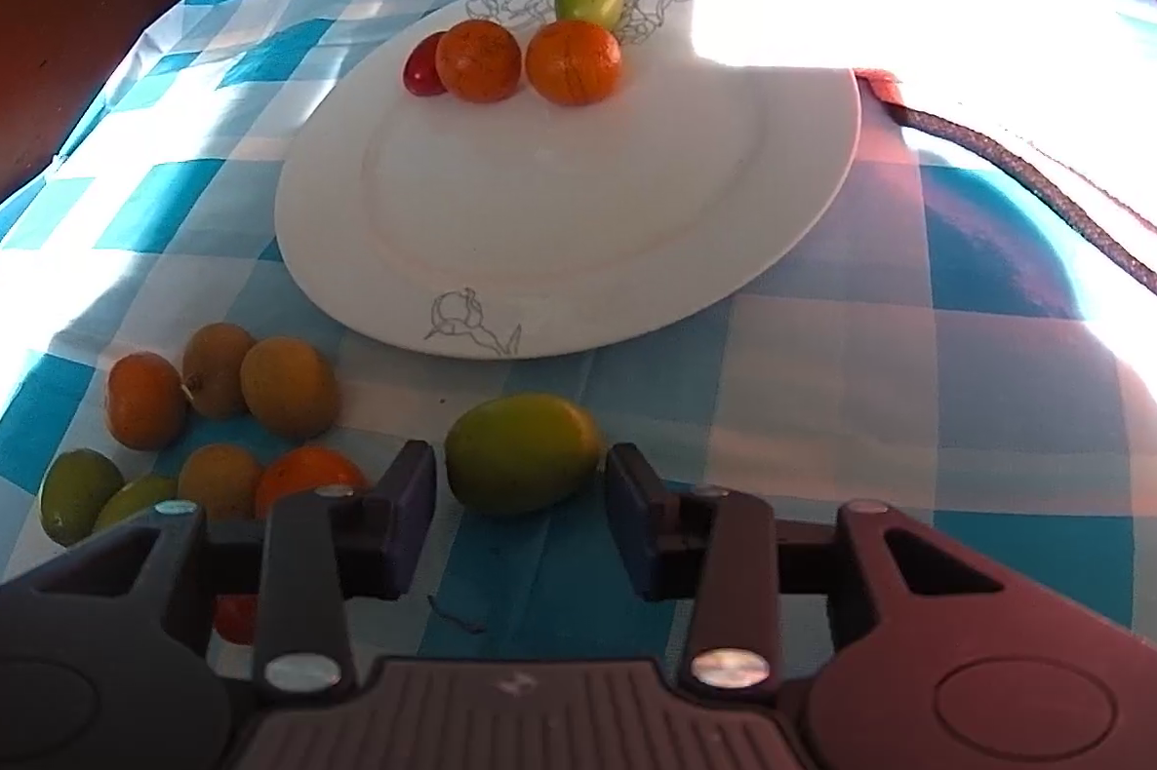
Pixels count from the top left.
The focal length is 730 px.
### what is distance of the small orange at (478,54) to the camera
I'd say 10.1 inches.

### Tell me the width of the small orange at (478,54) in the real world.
1.3 inches

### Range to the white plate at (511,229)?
Depth: 8.9 inches.

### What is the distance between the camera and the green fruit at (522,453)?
That's 5.8 inches.

